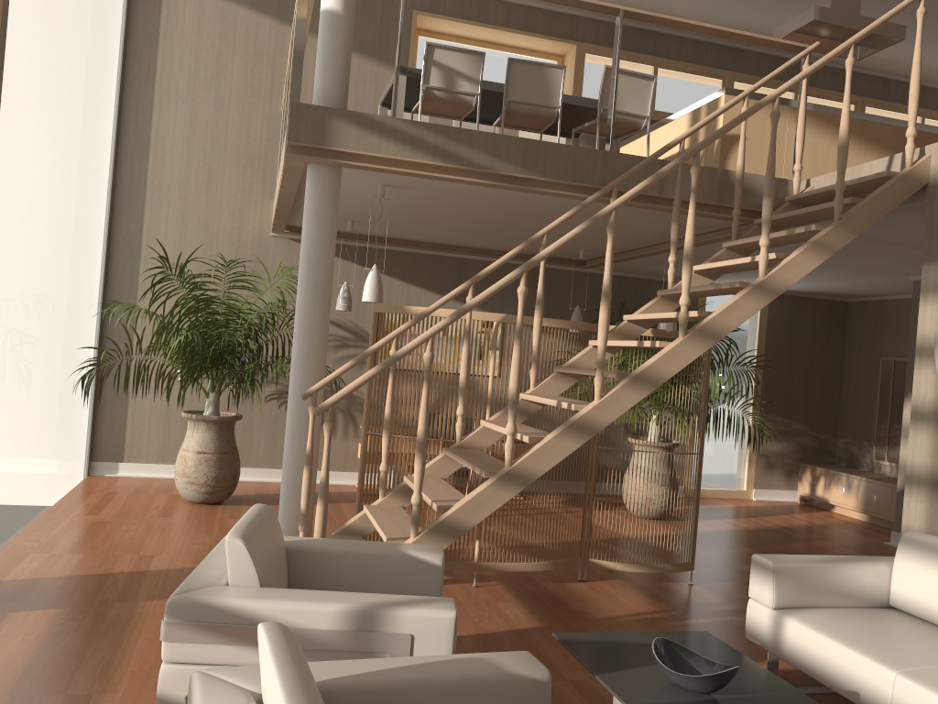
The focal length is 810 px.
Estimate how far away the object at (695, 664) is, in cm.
279.6
